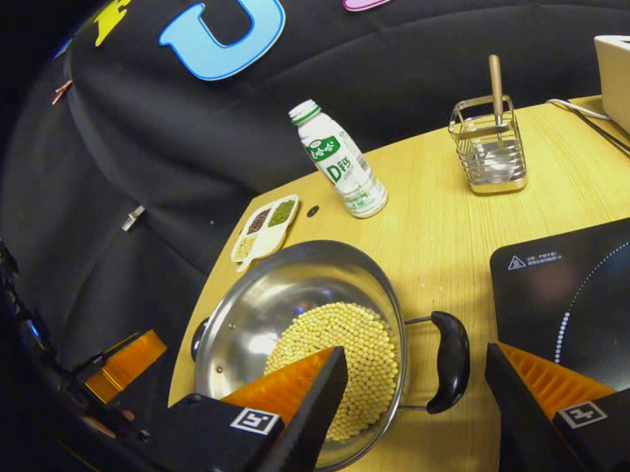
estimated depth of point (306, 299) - 33cm
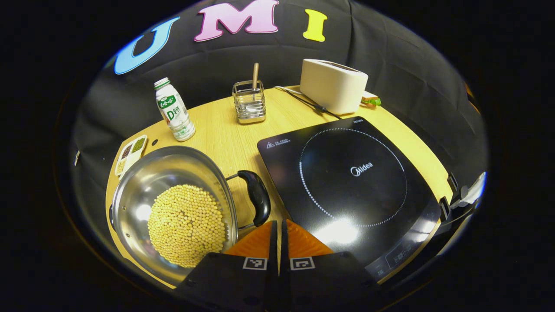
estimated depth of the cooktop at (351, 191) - 16cm
